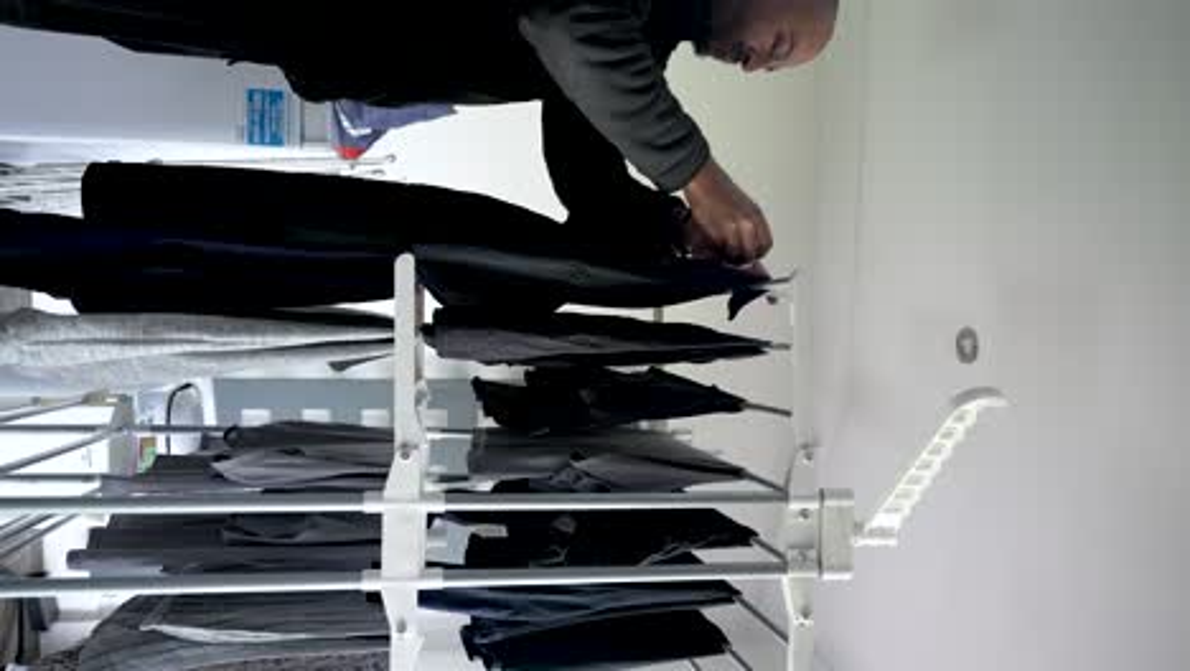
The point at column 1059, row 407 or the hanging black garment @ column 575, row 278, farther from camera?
the point at column 1059, row 407
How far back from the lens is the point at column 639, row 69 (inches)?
62.4 in
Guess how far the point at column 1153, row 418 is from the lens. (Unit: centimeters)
217.1 cm
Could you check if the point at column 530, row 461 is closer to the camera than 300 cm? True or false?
true
